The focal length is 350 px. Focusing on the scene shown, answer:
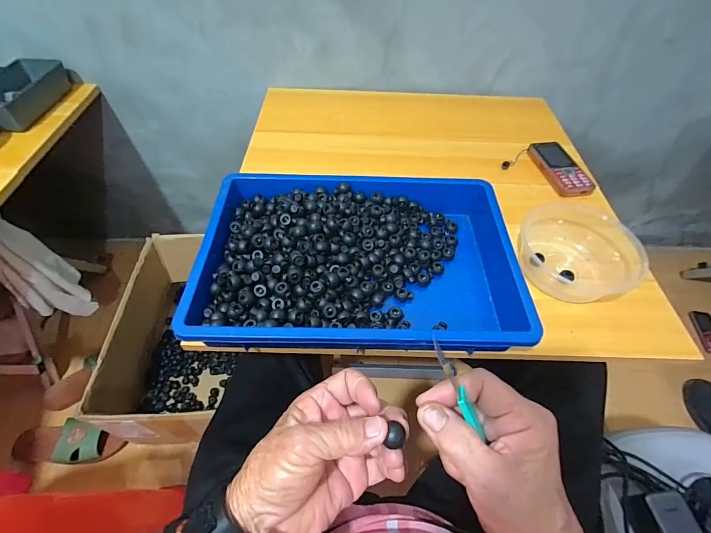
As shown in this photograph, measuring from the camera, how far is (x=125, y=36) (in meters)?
0.68

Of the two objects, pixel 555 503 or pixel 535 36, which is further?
pixel 535 36

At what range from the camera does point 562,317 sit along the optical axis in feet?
1.42

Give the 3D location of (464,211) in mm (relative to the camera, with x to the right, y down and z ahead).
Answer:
(158, -79, 505)

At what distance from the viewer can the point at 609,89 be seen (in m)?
0.80

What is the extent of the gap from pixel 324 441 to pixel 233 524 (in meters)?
0.08

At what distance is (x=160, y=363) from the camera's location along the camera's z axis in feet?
2.85

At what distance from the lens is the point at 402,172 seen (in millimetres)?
612

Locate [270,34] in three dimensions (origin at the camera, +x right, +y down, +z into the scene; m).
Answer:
(-0.165, -0.453, 0.684)

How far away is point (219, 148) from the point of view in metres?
0.88

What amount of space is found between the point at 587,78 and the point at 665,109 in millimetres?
255

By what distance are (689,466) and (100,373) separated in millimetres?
990

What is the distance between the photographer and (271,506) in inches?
8.84

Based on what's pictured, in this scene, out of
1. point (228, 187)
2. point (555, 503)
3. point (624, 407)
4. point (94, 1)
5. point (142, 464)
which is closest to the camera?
point (555, 503)

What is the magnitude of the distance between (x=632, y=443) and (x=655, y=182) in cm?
82.7

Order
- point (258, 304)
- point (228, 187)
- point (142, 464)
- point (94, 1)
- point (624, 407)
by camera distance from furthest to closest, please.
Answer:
point (624, 407), point (142, 464), point (94, 1), point (228, 187), point (258, 304)

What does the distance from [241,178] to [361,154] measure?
0.25 m

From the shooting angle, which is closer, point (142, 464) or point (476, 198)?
point (476, 198)

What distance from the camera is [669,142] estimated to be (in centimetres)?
91.7

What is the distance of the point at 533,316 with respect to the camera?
0.36 meters

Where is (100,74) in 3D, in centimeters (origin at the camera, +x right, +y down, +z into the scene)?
(-54.0, -40.6, 74.2)

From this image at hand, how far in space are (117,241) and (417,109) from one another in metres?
0.99

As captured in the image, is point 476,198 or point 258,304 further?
point 476,198
